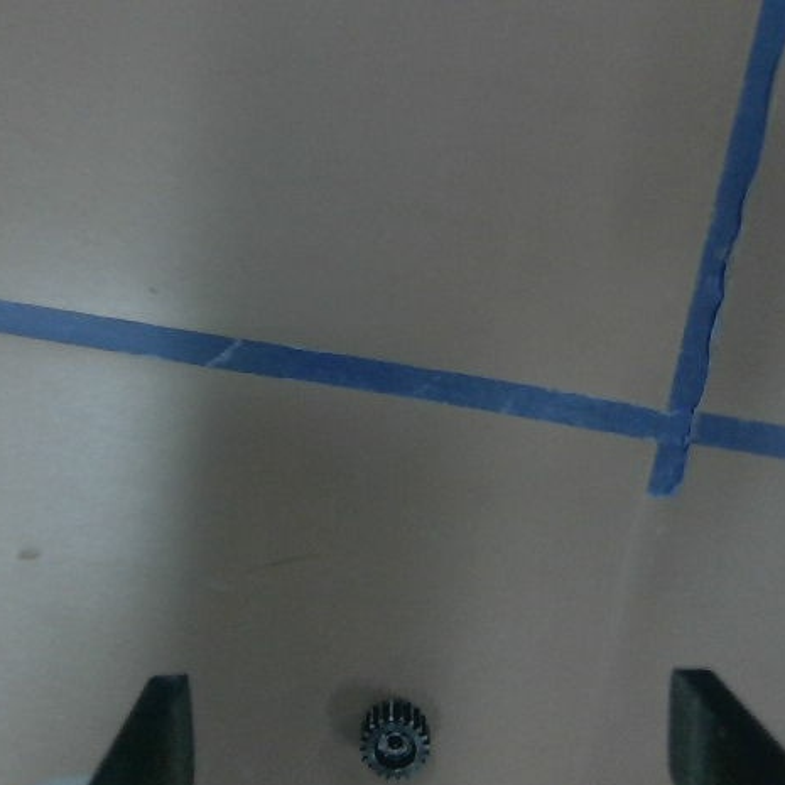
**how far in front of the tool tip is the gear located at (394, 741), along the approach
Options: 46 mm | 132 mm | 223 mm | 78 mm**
78 mm

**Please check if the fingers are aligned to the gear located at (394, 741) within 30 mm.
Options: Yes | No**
No

